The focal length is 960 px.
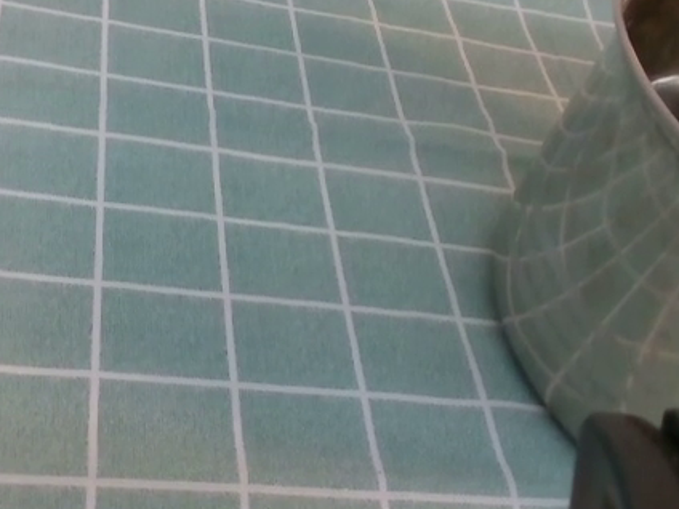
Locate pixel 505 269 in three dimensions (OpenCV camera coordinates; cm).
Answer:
(7.1, 0.7, 42.3)

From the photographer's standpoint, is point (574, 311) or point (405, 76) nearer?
point (574, 311)

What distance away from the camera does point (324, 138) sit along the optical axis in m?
0.474

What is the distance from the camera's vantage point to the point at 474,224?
1.526 feet

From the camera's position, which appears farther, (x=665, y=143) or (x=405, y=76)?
(x=405, y=76)

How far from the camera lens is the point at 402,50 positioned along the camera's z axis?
1.797 feet

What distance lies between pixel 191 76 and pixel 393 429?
211 mm

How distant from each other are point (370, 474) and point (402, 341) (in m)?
0.067

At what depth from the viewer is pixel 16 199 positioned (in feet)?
1.275

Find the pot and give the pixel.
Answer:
[668, 242]

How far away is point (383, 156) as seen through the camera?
47.9cm

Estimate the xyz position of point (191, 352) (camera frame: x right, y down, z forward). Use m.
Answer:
(-0.056, 0.037, 0.364)

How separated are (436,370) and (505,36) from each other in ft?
0.896

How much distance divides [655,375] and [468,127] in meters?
0.206

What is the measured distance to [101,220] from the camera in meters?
0.395

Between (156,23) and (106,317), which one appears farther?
(156,23)

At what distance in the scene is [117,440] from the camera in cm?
33.0

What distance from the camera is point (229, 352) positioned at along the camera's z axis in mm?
369
